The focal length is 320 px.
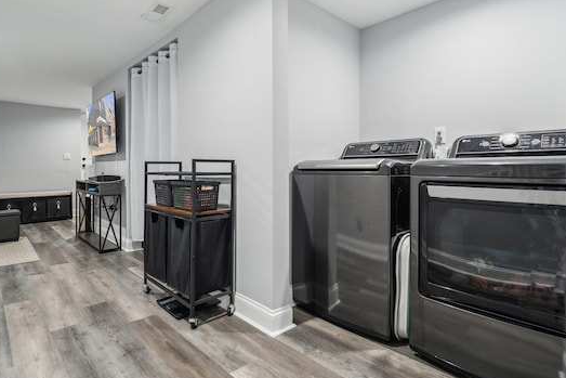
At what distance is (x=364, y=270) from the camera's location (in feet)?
6.17

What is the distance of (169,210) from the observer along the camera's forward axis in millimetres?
2190

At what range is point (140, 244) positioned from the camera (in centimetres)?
383

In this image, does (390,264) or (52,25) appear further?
(52,25)

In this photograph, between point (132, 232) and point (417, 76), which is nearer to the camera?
point (417, 76)

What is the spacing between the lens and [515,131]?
6.92 ft

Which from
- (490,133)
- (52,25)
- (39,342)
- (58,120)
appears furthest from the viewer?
(58,120)

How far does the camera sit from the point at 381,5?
2.44m

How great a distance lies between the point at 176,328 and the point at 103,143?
127 inches

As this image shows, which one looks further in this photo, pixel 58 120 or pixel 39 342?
pixel 58 120

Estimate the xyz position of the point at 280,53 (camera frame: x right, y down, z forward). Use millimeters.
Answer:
(-17, -811, 1892)

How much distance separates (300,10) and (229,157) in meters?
1.18

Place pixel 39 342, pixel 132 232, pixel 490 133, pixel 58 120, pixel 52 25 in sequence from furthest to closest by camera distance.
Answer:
pixel 58 120
pixel 132 232
pixel 52 25
pixel 490 133
pixel 39 342

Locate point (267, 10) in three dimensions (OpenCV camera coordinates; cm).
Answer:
(-9, -106, 186)

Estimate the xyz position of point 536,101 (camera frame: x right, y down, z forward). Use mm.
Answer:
(1519, -533, 2026)

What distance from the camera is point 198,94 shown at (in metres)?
2.43

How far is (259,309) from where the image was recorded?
2025 mm

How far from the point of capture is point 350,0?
2.34 metres

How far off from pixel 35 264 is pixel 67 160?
12.7ft

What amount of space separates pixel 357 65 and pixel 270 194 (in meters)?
1.57

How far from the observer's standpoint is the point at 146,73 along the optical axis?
3306mm

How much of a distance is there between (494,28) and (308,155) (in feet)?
4.72

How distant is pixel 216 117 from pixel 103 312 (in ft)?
5.08
